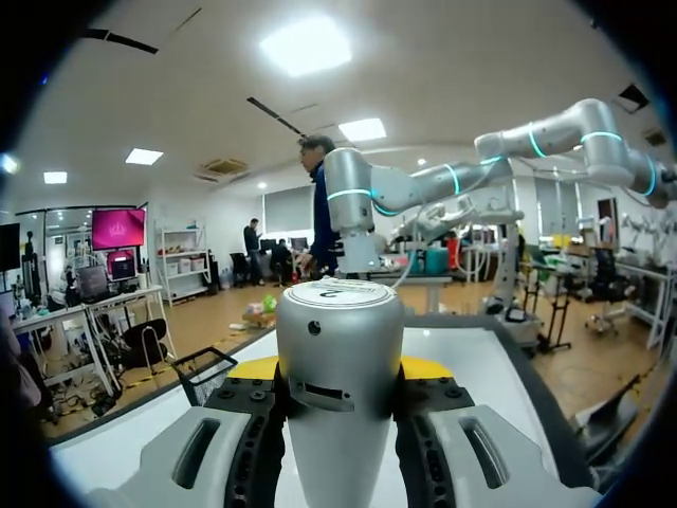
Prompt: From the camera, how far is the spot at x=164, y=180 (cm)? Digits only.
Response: 340.5

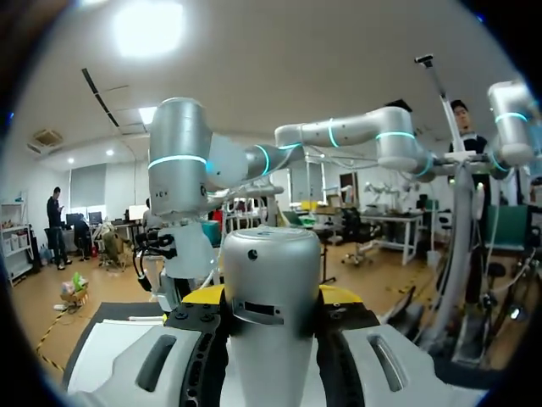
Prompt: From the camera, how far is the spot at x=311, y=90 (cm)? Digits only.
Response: 212.2

